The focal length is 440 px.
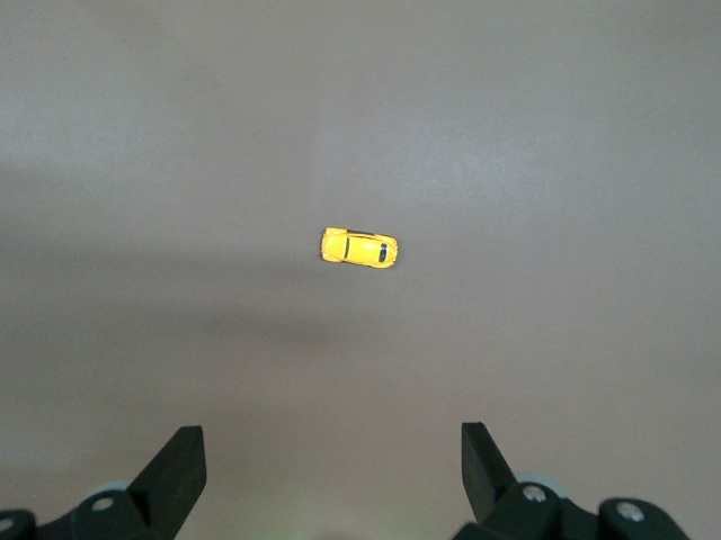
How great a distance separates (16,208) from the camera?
638 millimetres

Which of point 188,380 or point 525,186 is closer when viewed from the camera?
point 525,186

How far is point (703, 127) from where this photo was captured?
0.578 meters

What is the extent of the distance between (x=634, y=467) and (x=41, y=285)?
94.1cm

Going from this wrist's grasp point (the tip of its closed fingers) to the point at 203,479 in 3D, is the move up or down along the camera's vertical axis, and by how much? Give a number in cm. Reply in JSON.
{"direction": "down", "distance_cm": 2.1}

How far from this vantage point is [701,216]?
23.43 inches

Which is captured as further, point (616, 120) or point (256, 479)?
point (256, 479)

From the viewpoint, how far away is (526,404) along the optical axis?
0.647 m

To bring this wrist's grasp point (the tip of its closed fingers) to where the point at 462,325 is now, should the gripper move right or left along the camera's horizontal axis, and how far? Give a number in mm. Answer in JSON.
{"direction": "right", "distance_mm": 155}

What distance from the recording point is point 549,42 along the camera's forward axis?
22.46 inches

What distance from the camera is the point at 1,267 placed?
652 millimetres

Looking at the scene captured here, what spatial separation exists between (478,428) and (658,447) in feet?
2.253

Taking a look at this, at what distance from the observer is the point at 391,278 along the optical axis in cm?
63.0

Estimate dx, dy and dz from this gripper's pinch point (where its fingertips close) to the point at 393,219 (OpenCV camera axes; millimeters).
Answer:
(54, -133, 455)

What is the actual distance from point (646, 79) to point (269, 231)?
1.801 feet

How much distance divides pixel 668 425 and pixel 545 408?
0.184 m

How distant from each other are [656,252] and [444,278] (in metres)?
0.297

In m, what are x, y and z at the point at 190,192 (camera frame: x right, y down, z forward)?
(-0.247, -0.113, 0.623)

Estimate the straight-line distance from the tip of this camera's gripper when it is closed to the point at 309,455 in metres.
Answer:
0.562

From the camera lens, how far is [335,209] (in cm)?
62.0

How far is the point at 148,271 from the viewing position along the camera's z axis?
0.643 metres

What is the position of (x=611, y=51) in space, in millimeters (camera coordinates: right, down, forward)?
(327, -291, 569)

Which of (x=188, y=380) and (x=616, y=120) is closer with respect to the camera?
(x=616, y=120)

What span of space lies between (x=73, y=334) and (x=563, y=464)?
77.5 centimetres

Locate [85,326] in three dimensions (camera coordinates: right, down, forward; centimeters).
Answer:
(-42.5, 8.4, 65.9)
